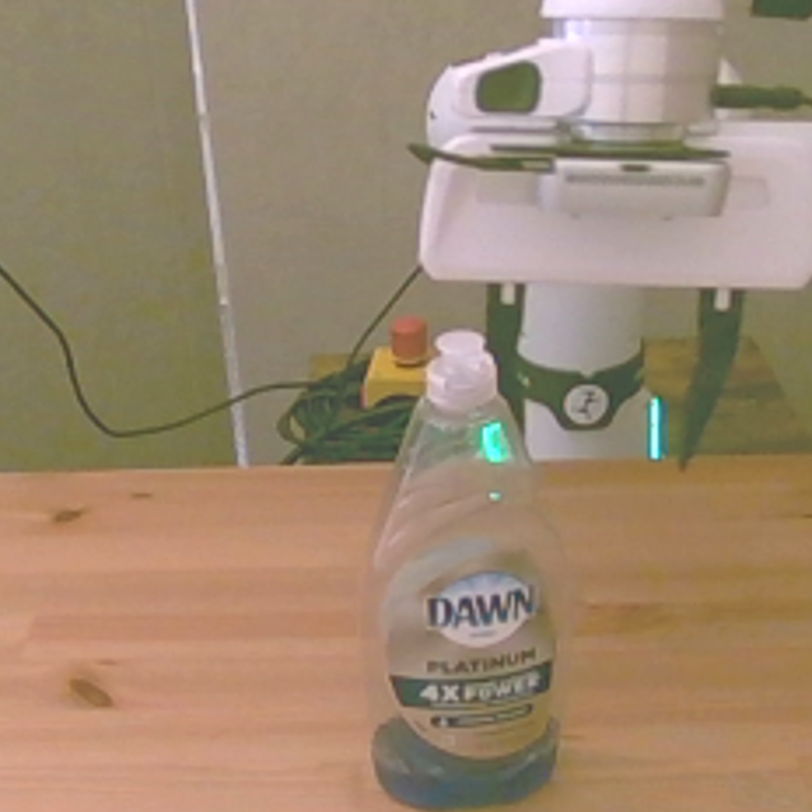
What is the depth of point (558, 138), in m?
0.661
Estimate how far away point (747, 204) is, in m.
0.666
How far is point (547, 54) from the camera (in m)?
0.635
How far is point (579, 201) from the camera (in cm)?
67.4
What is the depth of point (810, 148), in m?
0.654
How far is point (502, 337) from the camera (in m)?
0.709
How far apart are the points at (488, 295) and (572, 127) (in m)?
0.091
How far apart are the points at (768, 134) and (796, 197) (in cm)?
3.3
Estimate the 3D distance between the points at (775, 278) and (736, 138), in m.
0.070
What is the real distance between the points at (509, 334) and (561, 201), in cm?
7.2
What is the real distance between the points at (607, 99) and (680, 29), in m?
0.043
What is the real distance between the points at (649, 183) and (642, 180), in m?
0.004
